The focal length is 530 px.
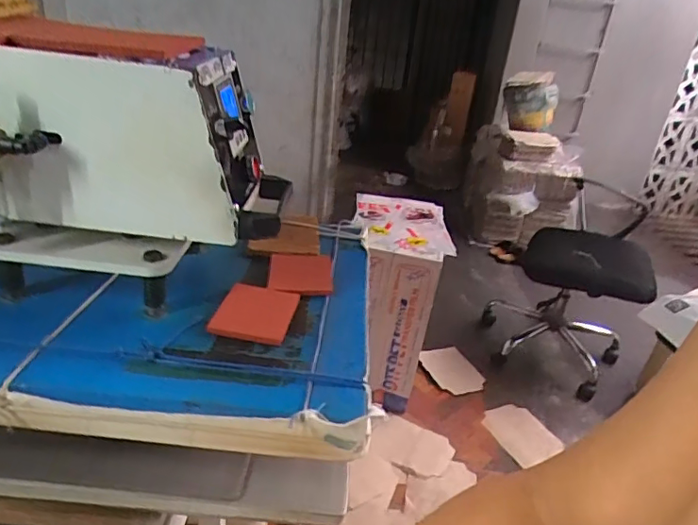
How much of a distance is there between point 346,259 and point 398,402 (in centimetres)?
137.5

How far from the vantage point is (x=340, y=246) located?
744mm

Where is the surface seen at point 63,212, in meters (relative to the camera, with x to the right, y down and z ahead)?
(-0.275, -0.048, 0.507)

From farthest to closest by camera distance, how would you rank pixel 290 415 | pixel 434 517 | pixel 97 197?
pixel 97 197 → pixel 290 415 → pixel 434 517

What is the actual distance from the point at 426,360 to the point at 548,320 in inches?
24.12

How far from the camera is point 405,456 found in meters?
1.793

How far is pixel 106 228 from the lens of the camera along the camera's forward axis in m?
0.516

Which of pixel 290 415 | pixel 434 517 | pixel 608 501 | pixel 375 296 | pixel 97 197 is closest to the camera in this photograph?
pixel 608 501

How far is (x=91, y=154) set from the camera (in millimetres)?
477

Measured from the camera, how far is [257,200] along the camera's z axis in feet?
2.061

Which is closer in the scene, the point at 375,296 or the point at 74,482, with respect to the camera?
the point at 74,482

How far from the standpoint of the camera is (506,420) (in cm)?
203.8

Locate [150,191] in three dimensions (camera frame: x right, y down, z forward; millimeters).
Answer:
(-186, -67, 494)

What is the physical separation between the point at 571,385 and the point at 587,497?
2195 millimetres

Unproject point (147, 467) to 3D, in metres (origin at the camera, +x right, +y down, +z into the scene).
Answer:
(-0.204, 0.207, 0.532)

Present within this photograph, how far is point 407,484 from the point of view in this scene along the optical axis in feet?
5.594

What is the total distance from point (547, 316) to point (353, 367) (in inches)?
84.03

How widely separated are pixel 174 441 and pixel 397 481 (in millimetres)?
1352

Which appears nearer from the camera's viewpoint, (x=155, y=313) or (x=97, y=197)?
(x=97, y=197)

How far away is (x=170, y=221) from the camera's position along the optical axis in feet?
1.665

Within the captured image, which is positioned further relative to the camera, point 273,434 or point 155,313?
point 155,313

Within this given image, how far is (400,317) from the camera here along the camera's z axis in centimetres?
181.8

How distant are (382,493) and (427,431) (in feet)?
1.244
